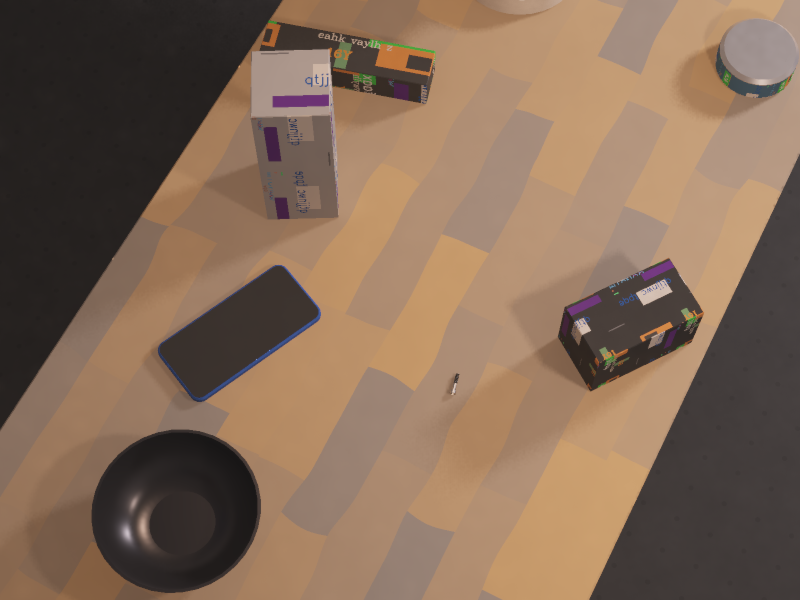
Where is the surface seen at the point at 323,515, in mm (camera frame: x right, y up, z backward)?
(-73, -207, -1507)

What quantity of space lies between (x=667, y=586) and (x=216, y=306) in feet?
2.768

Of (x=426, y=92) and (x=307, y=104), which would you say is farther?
(x=426, y=92)

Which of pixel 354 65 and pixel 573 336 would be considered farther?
pixel 354 65

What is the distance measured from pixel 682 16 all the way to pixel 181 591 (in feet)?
2.739

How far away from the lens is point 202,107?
2.418 meters

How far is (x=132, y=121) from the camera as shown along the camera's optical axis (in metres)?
2.407

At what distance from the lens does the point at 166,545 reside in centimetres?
149.1

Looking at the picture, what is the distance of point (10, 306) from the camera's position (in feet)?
7.480

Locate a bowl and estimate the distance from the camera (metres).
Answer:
(176, 511), 1.505 metres

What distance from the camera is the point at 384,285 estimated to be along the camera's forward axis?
1607 mm

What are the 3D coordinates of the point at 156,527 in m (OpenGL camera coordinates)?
(-0.232, -0.217, -1.498)

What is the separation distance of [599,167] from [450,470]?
37.3 centimetres

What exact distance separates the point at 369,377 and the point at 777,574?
82.4 cm

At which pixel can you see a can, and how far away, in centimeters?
(756, 58), 167.8 centimeters

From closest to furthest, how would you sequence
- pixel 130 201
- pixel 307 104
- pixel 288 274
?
pixel 307 104, pixel 288 274, pixel 130 201

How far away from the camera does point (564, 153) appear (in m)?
1.670

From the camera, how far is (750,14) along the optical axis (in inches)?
68.60

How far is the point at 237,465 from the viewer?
1490 millimetres
